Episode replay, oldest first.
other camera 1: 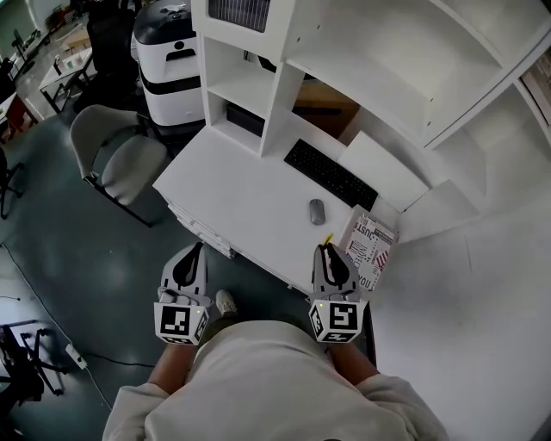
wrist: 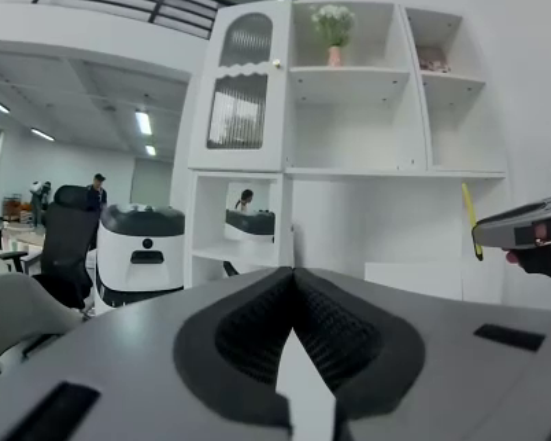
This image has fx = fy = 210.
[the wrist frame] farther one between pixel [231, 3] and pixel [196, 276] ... pixel [231, 3]
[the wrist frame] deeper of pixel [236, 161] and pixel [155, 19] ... pixel [155, 19]
